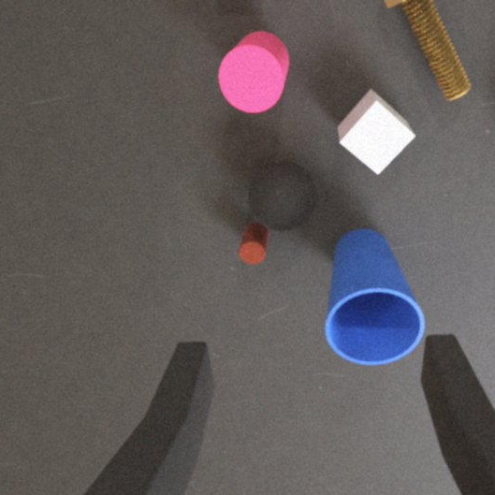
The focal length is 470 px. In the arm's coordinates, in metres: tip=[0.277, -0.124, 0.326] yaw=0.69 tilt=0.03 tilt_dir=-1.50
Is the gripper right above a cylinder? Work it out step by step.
Cylinder: pixel (254, 72)
Spot straight below the gripper: (315, 122)
Gap right in the picture: about -0.036 m
Gap up in the picture: about 0.051 m
Picture right, in the arm's axes = (cos(yaw), sin(yaw)) = (cos(0.69), sin(0.69)) = (0.771, 0.637)
Picture up, in the arm's axes = (-sin(yaw), cos(yaw)) = (-0.637, 0.771)
Move = gap right * picture right + gap up * picture up = -0.036 * (0.771, 0.637) + 0.051 * (-0.637, 0.771) = (-0.060, 0.016) m
New position = tip + move = (0.277, -0.124) + (-0.060, 0.016) = (0.217, -0.108) m
Length of the move = sqrt((-0.060)^2 + 0.016^2) = 0.062 m
Lined up (within 0.02 m)? 0.062 >= 0.02, so no
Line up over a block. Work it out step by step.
Block: pixel (374, 132)
Spot straight below the gripper: (315, 122)
Gap right in the picture: about 0.042 m
Gap up in the picture: about 0.003 m
Picture right, in the arm's axes = (cos(yaw), sin(yaw)) = (cos(0.69), sin(0.69)) = (0.771, 0.637)
Picture up, in the arm's axes = (-sin(yaw), cos(yaw)) = (-0.637, 0.771)
Move = gap right * picture right + gap up * picture up = 0.042 * (0.771, 0.637) + 0.003 * (-0.637, 0.771) = (0.030, 0.029) m
New position = tip + move = (0.277, -0.124) + (0.030, 0.029) = (0.307, -0.095) m
Length of the move = sqrt(0.030^2 + 0.029^2) = 0.042 m
Already lined up (within 0.02 m)? 0.042 >= 0.02, so no
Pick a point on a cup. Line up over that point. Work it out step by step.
Cup: pixel (371, 313)
Spot straight below the gripper: (315, 122)
Gap right in the picture: about 0.046 m
Gap up in the picture: about -0.150 m
Picture right, in the arm's axes = (cos(yaw), sin(yaw)) = (cos(0.69), sin(0.69)) = (0.771, 0.637)
Picture up, in the arm's axes = (-sin(yaw), cos(yaw)) = (-0.637, 0.771)
Move = gap right * picture right + gap up * picture up = 0.046 * (0.771, 0.637) + (-0.150) * (-0.637, 0.771) = (0.131, -0.086) m
New position = tip + move = (0.277, -0.124) + (0.131, -0.086) = (0.408, -0.210) m
Length of the move = sqrt(0.131^2 + (-0.086)^2) = 0.157 m
Already lined up (within 0.02 m)? 0.157 >= 0.02, so no
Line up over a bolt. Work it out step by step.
Bolt: pixel (436, 46)
Spot straight below the gripper: (315, 122)
Gap right in the picture: about 0.084 m
Gap up in the picture: about 0.056 m
Picture right, in the arm's axes = (cos(yaw), sin(yaw)) = (cos(0.69), sin(0.69)) = (0.771, 0.637)
Picture up, in the arm's axes = (-sin(yaw), cos(yaw)) = (-0.637, 0.771)
Move = gap right * picture right + gap up * picture up = 0.084 * (0.771, 0.637) + 0.056 * (-0.637, 0.771) = (0.029, 0.097) m
New position = tip + move = (0.277, -0.124) + (0.029, 0.097) = (0.306, -0.027) m
Length of the move = sqrt(0.029^2 + 0.097^2) = 0.101 m
Already lined up (within 0.02 m)? 0.101 >= 0.02, so no
